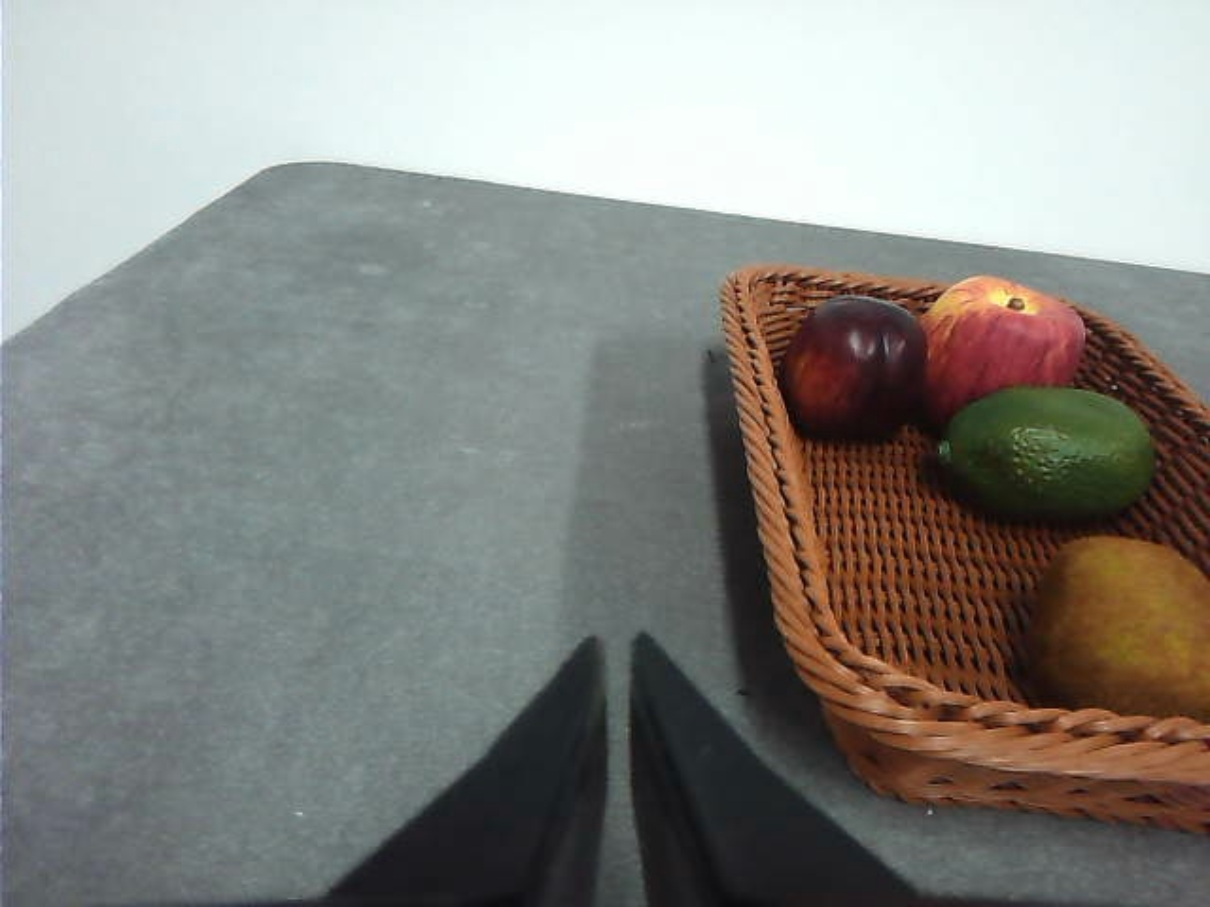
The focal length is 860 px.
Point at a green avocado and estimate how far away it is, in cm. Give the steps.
Location: (1044, 450)
Edge pixels: (1046, 388), (1046, 520)
Apparent size = 520 - 388 = 132 px
Real size ≈ 5.3 cm
Depth = focal length × real size / apparent size = 860 × 5.3 / 132 = 34.5 cm
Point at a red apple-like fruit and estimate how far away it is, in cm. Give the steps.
Location: (1002, 339)
Edge pixels: (926, 360), (1076, 314)
Apparent size = √((1076 - 926)² + (360 - 314)²) = 157 px
Real size ≈ 6.6 cm
Depth = focal length × real size / apparent size = 860 × 6.6 / 157 = 36.2 cm
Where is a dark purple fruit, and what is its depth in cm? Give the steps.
Location: (855, 365)
Edge pixels: (853, 297), (853, 439)
Apparent size = 439 - 297 = 142 px
Real size ≈ 6.3 cm
Depth = focal length × real size / apparent size = 860 × 6.3 / 142 = 38.2 cm
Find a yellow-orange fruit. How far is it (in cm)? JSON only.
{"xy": [1122, 626], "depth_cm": 24.6}
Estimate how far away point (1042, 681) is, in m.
0.268
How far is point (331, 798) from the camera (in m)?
0.227
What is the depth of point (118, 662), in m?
0.256
